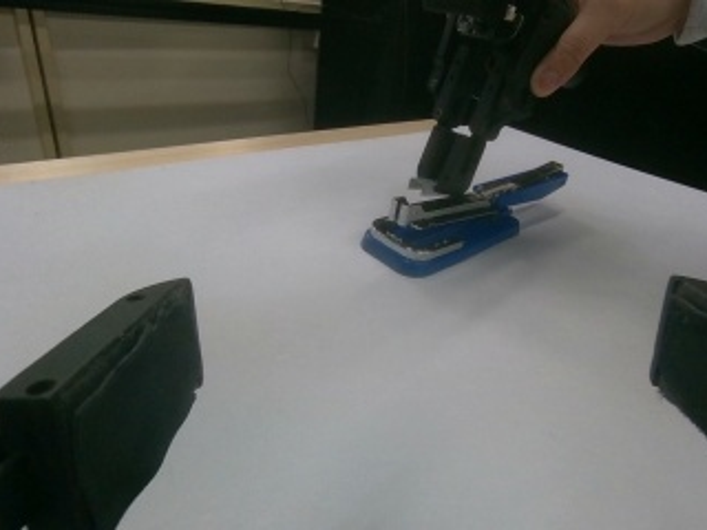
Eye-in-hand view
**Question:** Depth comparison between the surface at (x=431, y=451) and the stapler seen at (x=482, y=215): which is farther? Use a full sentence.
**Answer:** Comparing how far the surface at (x=431, y=451) and the stapler seen at (x=482, y=215) are from the camera, the farther is the stapler seen at (x=482, y=215).

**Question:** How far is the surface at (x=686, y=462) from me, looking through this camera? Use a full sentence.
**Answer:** From the look of it, the surface at (x=686, y=462) is 20 centimeters from the camera.

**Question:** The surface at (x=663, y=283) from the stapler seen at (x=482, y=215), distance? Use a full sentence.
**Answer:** In the real scene, the surface at (x=663, y=283) and the stapler seen at (x=482, y=215) are separated by 14 centimeters, point to point.

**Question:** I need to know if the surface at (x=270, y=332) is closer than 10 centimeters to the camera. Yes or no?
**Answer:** no

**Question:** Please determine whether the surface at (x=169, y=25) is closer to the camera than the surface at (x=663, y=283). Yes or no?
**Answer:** no

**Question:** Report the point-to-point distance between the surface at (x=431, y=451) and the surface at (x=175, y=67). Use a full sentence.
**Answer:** distance from the surface at (x=431, y=451) to the surface at (x=175, y=67) is roughly 156 centimeters

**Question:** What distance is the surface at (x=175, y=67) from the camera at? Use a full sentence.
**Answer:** The camera sees the surface at (x=175, y=67) at a depth of 147 centimeters.

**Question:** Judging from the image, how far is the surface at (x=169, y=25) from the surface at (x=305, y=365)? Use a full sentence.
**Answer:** The distance separating the surface at (x=169, y=25) and the surface at (x=305, y=365) is roughly 149 centimeters.

